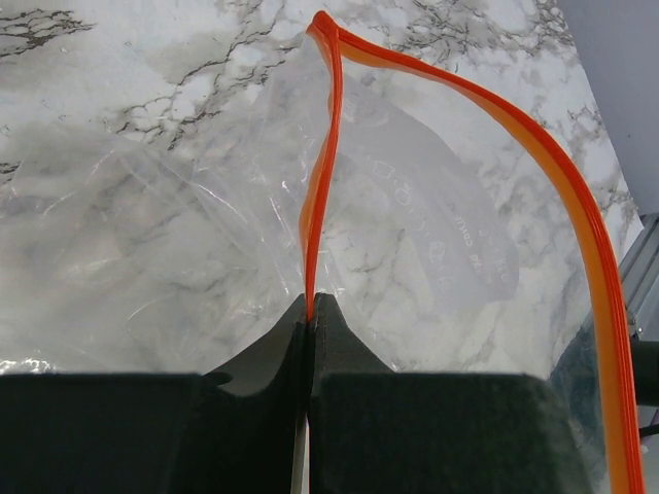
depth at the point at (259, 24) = 252mm
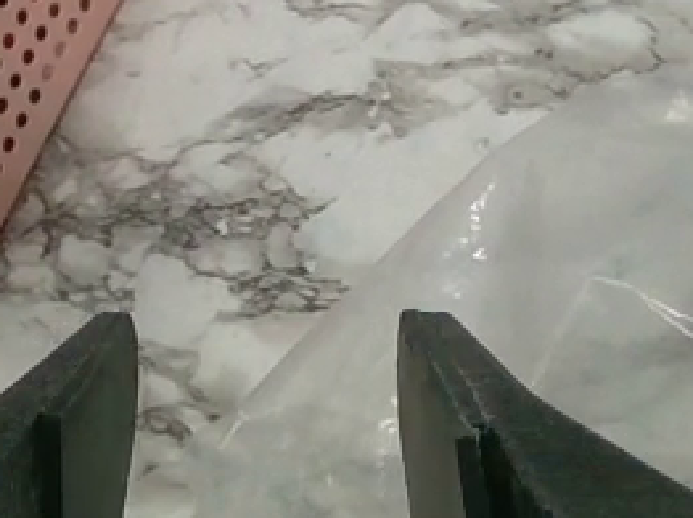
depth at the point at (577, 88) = 419mm
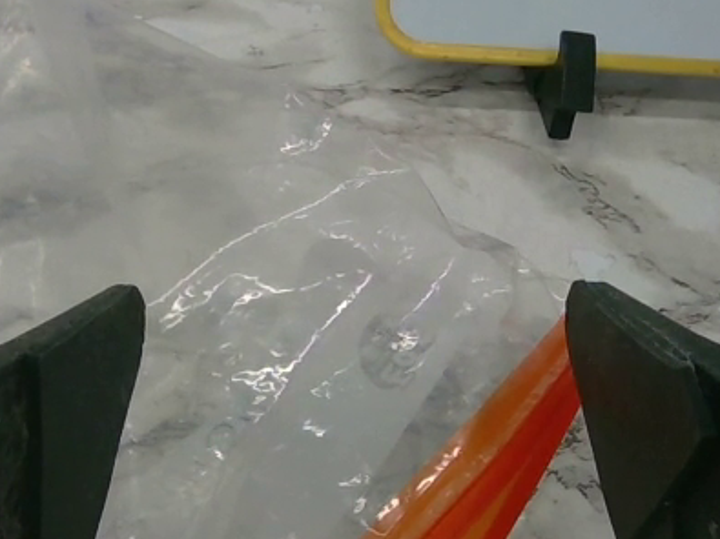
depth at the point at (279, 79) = 298mm
